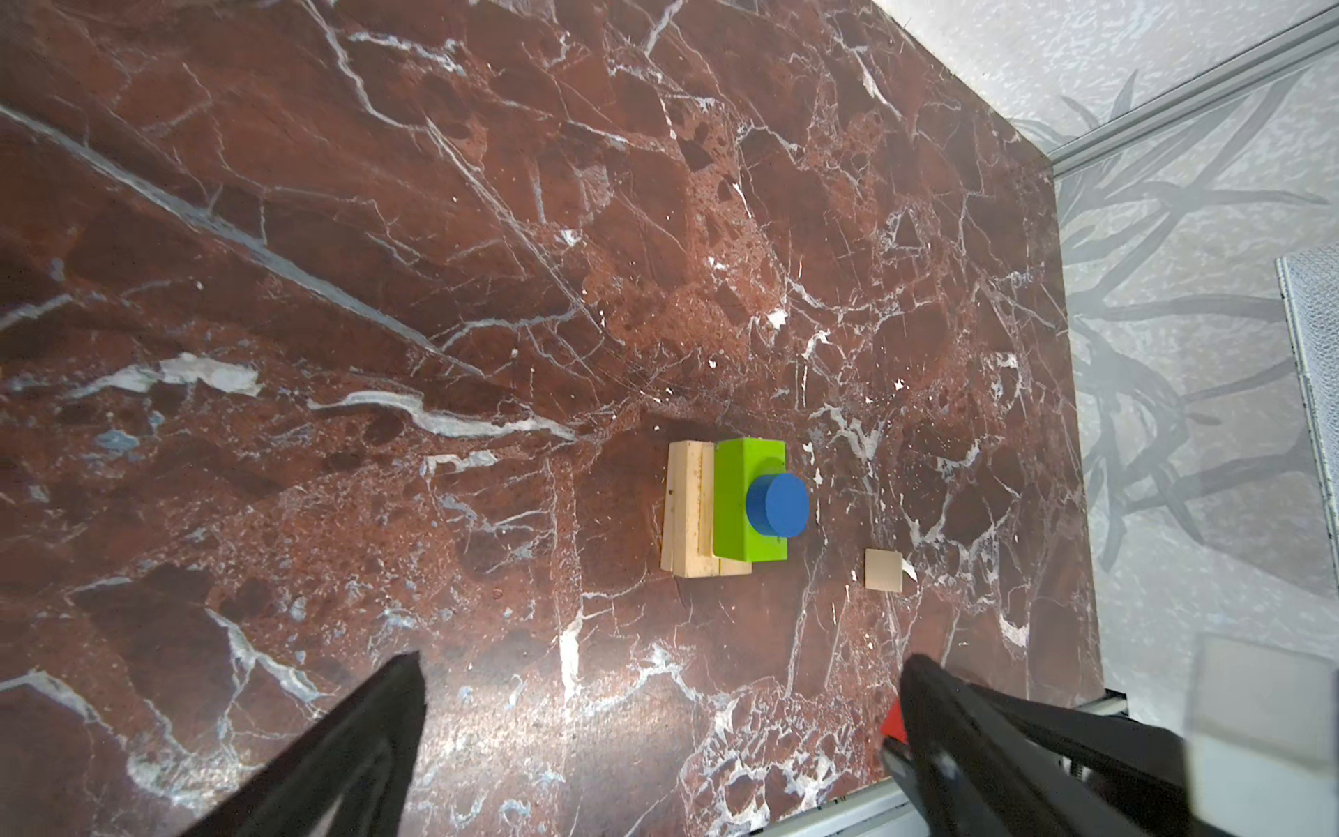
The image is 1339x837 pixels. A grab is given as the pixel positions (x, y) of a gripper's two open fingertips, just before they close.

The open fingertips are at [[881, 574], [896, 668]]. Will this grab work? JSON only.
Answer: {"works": false, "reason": "finger_hits_object"}

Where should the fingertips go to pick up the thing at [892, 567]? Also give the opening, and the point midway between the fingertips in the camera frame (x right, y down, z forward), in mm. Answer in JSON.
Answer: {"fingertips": [[879, 530], [880, 610]], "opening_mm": 61, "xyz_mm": [181, 121, 396]}

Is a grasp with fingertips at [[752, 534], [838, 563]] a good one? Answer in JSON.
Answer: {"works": false, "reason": "finger_hits_object"}

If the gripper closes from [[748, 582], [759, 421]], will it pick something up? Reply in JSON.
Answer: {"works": true}

